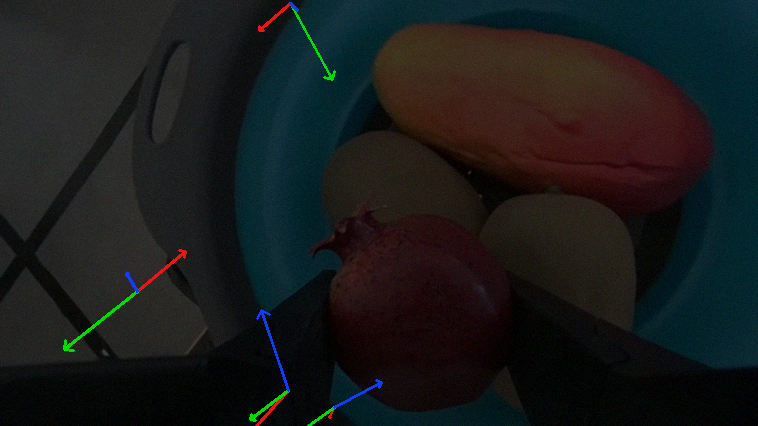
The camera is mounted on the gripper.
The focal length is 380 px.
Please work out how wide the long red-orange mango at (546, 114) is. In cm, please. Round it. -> Looks like 5 cm.
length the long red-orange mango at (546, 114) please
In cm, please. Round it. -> I'd say 11 cm.
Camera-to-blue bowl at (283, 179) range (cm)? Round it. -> It's 14 cm away.
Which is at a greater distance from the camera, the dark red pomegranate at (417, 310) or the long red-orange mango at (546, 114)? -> The more distant is the long red-orange mango.
